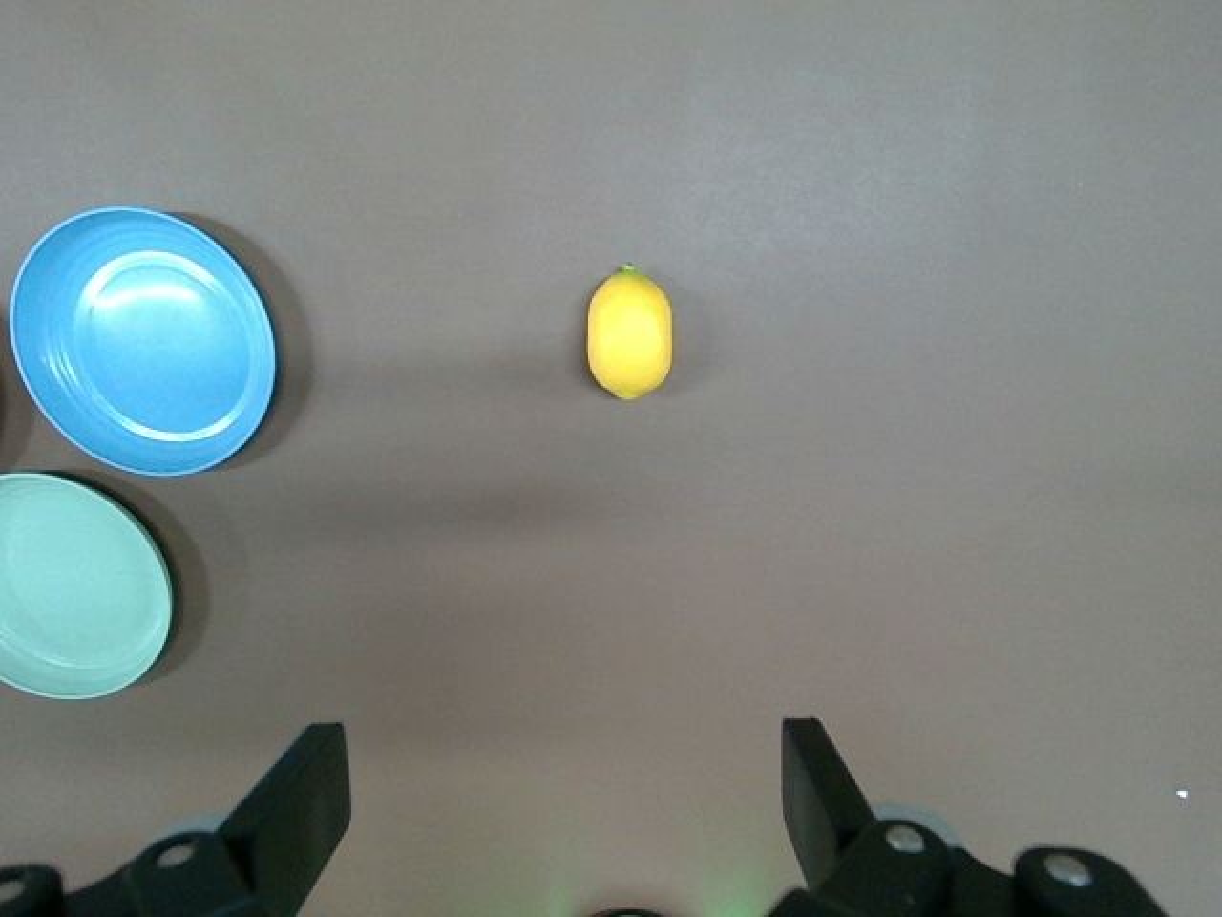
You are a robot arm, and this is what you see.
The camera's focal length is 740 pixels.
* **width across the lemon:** 56 mm
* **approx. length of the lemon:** 94 mm
